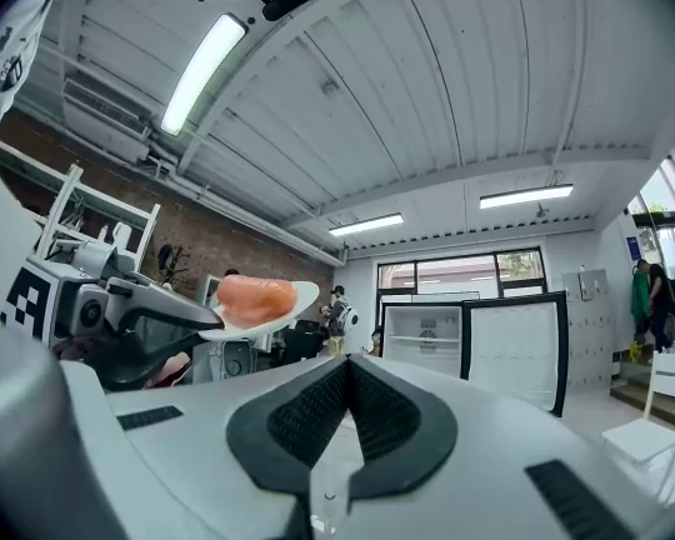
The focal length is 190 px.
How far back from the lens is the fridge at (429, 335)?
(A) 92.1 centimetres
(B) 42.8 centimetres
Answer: (A) 92.1 centimetres
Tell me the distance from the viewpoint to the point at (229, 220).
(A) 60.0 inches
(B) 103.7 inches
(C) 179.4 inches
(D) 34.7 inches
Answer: (B) 103.7 inches
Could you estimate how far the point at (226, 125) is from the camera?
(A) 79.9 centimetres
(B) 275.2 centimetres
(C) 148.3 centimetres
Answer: (C) 148.3 centimetres
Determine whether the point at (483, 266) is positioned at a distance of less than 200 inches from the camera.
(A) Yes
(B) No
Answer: (A) Yes
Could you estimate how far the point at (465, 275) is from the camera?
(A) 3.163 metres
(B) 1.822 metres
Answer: (A) 3.163 metres
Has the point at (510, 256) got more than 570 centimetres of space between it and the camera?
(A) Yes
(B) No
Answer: (B) No
